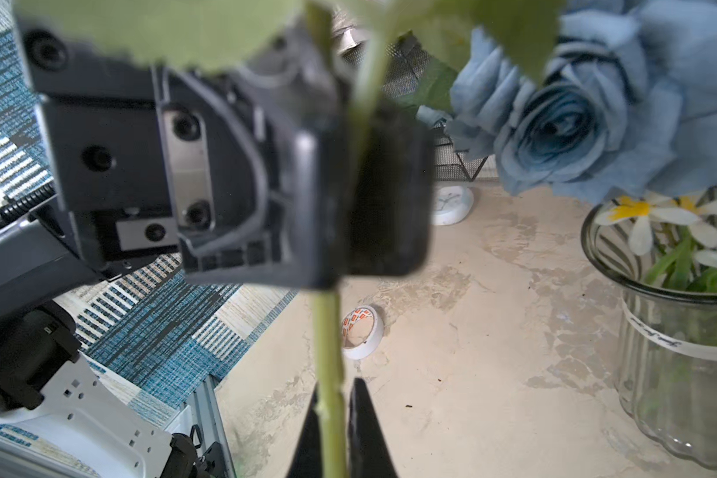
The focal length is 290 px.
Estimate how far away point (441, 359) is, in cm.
43.4
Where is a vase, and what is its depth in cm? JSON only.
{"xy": [695, 375], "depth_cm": 19.6}
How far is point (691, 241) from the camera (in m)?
0.154
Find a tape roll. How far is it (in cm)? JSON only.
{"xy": [358, 352], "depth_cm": 51.3}
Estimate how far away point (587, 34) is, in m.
0.088
